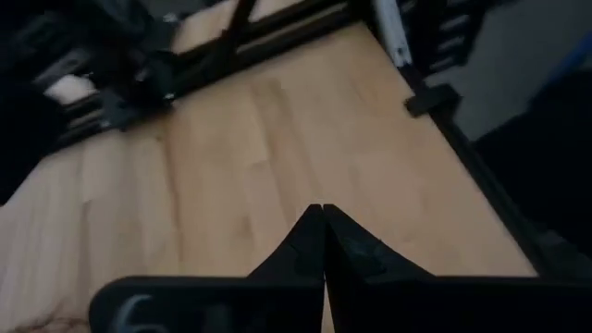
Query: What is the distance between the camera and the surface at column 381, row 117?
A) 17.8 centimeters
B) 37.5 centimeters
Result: B)
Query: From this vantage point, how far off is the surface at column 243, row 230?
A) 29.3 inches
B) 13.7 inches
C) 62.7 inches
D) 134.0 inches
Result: B)
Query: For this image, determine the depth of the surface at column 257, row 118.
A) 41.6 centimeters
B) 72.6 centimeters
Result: A)
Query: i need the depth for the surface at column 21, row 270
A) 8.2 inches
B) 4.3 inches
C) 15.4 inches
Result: C)
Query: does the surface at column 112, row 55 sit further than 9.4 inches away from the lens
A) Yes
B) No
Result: A)
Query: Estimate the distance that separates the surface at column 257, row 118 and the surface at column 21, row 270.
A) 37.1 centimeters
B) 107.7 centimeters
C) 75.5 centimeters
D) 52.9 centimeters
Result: A)
